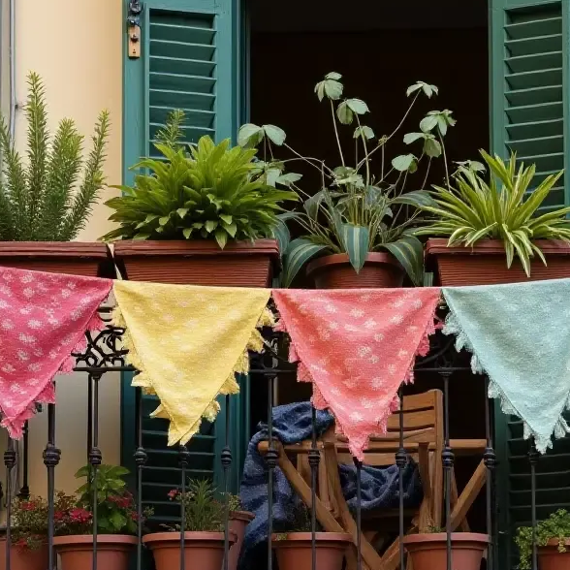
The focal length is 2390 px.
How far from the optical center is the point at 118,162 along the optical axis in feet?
30.4

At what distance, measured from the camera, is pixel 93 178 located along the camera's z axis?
27.9 ft

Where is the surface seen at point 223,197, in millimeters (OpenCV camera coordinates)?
(-214, -305, 8301)

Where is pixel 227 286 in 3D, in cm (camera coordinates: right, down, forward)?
(-20, 1, 839)

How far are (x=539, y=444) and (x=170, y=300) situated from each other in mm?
1353

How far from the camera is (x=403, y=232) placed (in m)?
8.75

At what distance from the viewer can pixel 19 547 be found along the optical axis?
328 inches

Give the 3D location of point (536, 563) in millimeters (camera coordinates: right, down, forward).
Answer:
(862, 955, 8171)

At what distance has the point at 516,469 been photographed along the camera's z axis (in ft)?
28.9

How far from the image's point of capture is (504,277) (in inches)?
330

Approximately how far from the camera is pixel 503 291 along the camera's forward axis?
8.20 metres

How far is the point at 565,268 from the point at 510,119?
1045mm

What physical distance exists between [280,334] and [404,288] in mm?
471

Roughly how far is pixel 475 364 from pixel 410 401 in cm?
98

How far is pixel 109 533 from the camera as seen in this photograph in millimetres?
8350

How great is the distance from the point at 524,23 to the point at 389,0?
384 cm

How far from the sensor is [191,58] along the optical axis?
30.6ft

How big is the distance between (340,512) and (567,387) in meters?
1.04
